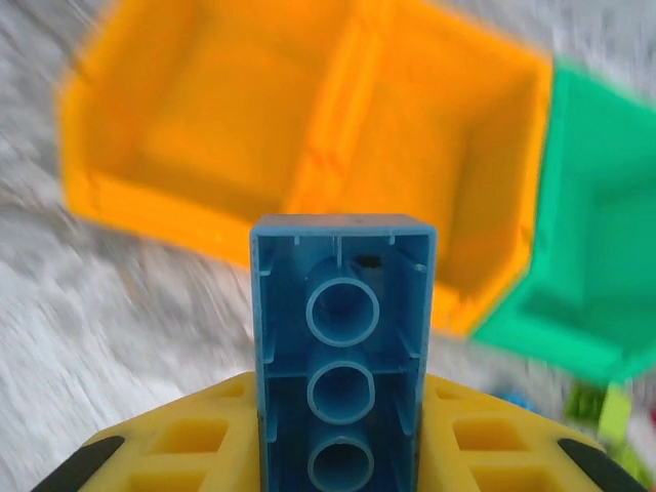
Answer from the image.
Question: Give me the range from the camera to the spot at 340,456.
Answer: 0.09 m

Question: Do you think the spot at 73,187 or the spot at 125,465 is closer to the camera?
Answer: the spot at 125,465

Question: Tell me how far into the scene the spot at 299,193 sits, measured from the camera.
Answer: 0.20 m

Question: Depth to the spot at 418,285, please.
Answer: 0.07 m

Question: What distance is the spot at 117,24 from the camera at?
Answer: 0.19 m

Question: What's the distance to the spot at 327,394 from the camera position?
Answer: 0.08 m

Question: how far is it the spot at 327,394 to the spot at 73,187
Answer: 0.19 m

